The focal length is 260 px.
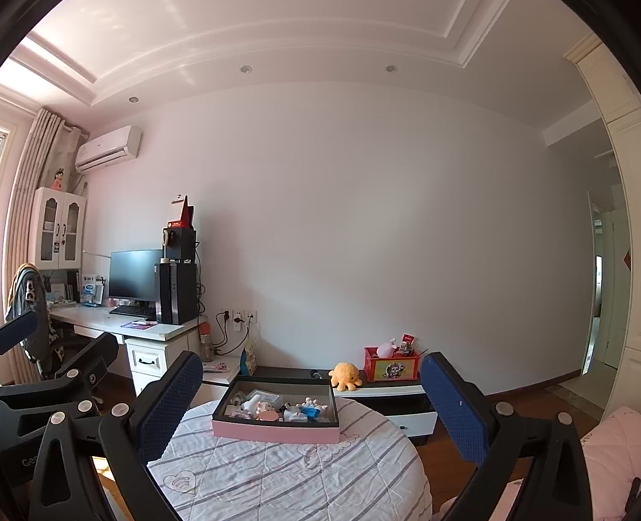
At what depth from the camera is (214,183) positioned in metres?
1.730

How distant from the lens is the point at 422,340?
1.679 m

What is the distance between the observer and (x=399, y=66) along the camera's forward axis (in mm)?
1496

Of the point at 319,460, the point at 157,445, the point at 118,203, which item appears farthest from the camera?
the point at 118,203

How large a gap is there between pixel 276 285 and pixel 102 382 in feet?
6.205

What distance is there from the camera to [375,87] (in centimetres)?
177.5

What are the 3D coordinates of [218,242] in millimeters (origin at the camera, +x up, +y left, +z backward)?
(135, 701, -1703)

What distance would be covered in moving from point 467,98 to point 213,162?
2.197 m

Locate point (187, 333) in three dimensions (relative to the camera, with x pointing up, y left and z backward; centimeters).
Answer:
(-43.3, 80.6, -139.1)

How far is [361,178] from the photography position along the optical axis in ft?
5.706

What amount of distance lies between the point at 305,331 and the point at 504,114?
2684 millimetres

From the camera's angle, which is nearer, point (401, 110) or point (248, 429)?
point (248, 429)

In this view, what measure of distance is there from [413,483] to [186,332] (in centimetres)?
144.7

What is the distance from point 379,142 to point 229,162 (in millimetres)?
1109

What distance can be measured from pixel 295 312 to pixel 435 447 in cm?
130.4

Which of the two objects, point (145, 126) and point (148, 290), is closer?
point (148, 290)

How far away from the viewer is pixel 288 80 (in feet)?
5.706

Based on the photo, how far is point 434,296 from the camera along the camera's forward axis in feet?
5.567

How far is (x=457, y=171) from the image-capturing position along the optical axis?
68.96 inches

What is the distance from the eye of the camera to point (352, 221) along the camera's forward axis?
5.645ft

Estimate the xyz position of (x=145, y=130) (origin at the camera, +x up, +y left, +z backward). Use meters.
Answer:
(1.229, 1.565, -1.761)

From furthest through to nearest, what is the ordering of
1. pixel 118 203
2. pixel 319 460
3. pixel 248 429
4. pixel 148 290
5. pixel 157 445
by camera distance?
1. pixel 118 203
2. pixel 148 290
3. pixel 248 429
4. pixel 319 460
5. pixel 157 445

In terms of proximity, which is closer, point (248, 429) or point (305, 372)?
point (248, 429)
